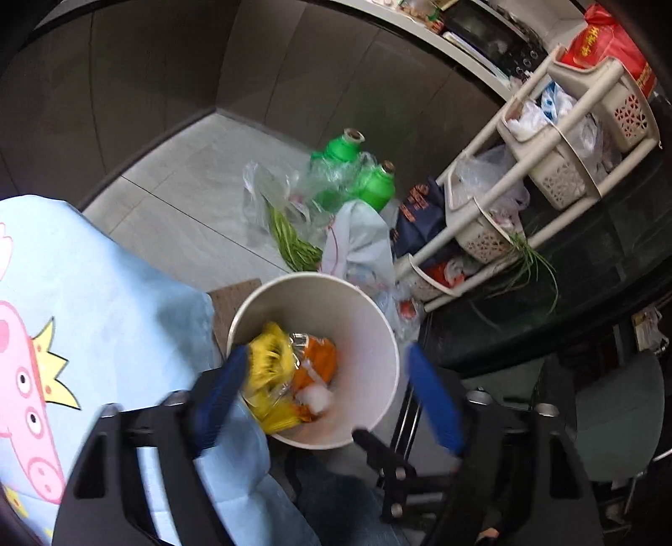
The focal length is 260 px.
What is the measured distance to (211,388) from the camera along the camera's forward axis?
7.8 cm

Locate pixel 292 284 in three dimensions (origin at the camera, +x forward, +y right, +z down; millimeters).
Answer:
(302, -44, 2)

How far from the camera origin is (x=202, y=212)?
0.81 metres

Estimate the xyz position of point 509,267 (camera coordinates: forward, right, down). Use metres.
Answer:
(0.618, 0.521, -0.043)

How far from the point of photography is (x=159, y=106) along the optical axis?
68.5cm

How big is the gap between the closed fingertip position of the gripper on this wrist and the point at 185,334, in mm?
97

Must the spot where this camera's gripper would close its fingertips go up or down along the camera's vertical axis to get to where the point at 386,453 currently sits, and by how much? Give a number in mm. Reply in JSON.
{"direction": "down", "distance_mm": 81}

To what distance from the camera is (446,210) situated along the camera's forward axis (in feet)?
2.25

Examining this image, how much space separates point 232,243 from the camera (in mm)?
814

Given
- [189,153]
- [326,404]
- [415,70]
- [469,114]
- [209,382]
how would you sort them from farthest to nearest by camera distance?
[189,153] > [469,114] > [415,70] > [326,404] > [209,382]

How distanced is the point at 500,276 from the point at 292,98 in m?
1.08

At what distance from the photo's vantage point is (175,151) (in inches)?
34.44

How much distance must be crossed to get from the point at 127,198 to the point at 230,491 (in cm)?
102.3

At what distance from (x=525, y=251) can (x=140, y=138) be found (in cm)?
137.5

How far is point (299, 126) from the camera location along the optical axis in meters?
1.04

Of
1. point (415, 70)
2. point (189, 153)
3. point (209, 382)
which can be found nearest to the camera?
point (209, 382)

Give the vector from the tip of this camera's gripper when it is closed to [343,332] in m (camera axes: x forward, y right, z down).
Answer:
(0.250, 0.021, 0.040)

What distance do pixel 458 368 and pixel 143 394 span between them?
2.578 feet

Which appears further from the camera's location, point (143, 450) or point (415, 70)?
point (415, 70)

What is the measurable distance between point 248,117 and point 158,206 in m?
0.68

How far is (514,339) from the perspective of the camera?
50.8cm

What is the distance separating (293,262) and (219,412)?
77.3 centimetres

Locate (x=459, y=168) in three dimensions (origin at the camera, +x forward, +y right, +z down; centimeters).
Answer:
(68.4, 41.0, -36.1)

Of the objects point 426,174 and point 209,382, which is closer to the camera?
point 209,382

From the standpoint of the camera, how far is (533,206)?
55.2 cm

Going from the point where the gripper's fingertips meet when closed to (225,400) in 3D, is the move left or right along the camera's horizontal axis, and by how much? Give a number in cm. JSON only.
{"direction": "left", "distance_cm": 3.8}

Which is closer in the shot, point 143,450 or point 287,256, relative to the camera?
point 143,450
